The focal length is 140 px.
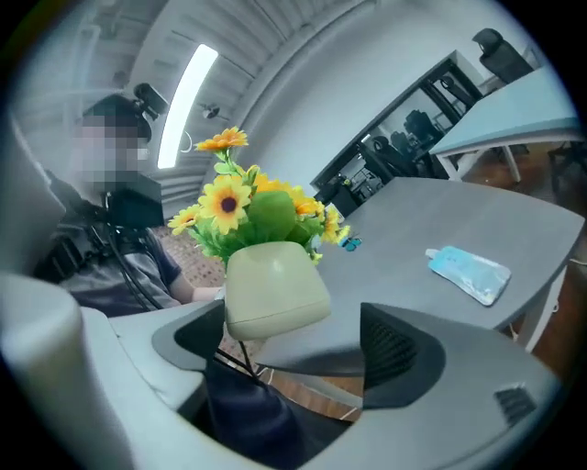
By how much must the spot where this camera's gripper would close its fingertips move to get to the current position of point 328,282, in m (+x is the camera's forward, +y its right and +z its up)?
(0.394, 0.147, -0.133)

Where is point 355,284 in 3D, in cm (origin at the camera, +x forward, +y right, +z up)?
(36.6, 18.3, -14.7)

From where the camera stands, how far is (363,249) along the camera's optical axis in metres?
0.49

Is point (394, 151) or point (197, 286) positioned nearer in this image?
point (394, 151)

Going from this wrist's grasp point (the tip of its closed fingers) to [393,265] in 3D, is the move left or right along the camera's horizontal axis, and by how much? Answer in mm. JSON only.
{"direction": "right", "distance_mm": 261}

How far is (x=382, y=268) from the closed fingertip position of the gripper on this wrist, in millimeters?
333

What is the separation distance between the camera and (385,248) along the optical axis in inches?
14.96

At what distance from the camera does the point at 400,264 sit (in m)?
0.28

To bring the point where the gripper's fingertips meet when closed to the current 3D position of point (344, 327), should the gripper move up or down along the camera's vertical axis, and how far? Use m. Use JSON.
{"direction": "down", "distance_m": 0.159}

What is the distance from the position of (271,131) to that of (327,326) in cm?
252.2

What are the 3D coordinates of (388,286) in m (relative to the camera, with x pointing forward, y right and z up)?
(0.261, 0.215, -0.119)

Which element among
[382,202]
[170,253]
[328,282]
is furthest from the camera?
[170,253]

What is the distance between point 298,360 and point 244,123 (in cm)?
223.7

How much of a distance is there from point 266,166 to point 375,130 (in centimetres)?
181.9

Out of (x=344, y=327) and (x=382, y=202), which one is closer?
(x=344, y=327)

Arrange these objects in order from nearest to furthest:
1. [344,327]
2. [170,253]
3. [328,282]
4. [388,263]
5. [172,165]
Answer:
1. [344,327]
2. [388,263]
3. [328,282]
4. [172,165]
5. [170,253]

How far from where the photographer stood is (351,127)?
58.20 inches

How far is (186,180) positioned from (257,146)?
127.3 centimetres

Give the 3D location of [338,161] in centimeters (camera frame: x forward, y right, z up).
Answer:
(192.5, 72.2, 110.9)

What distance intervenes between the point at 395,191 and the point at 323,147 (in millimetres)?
1441

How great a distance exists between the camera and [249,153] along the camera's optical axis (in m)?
2.24

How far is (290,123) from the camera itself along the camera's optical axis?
177.4cm

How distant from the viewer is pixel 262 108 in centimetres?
137.3

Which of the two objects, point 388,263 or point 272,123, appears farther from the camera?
point 272,123

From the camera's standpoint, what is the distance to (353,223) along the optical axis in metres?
0.86

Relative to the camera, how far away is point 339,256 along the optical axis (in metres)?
0.61

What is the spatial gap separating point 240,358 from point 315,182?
2652 millimetres
